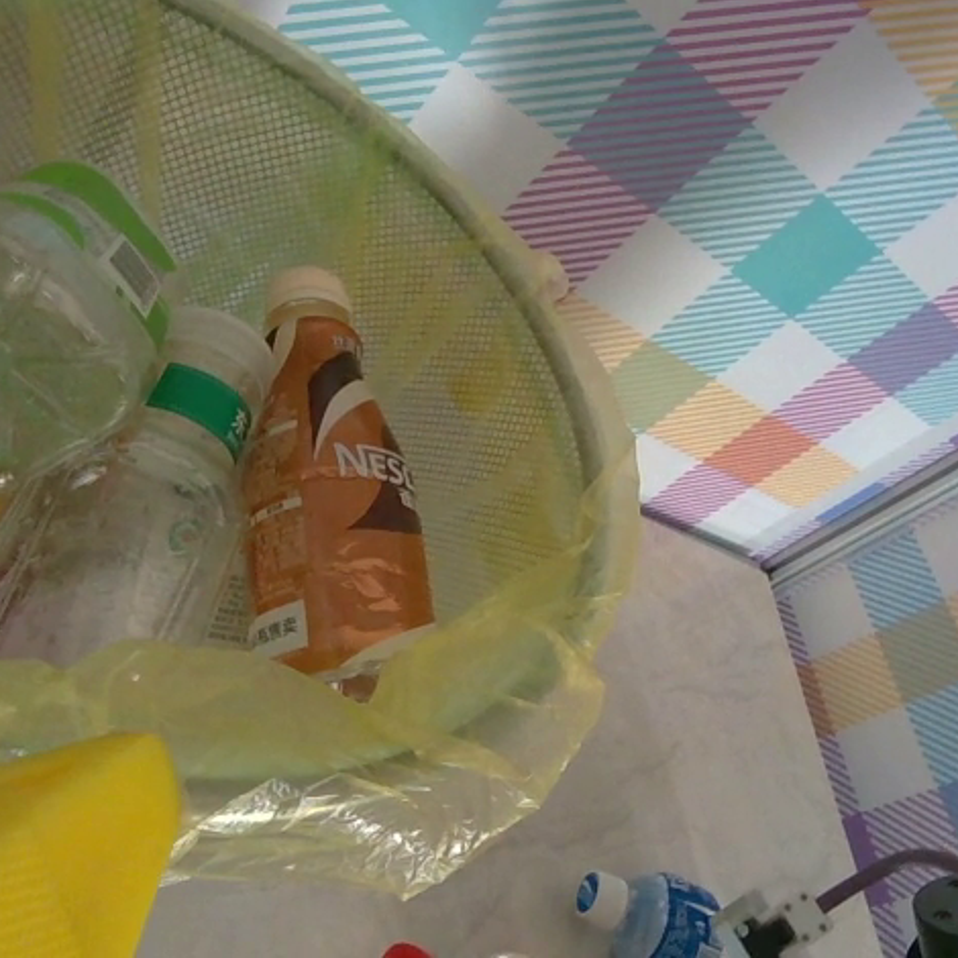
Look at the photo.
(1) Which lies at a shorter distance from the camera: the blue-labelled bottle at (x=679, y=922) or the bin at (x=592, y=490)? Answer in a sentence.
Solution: The blue-labelled bottle at (x=679, y=922) and the bin at (x=592, y=490) differ in depth, and the closer of them is the bin.
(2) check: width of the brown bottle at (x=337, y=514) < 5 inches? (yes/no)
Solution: Yes.
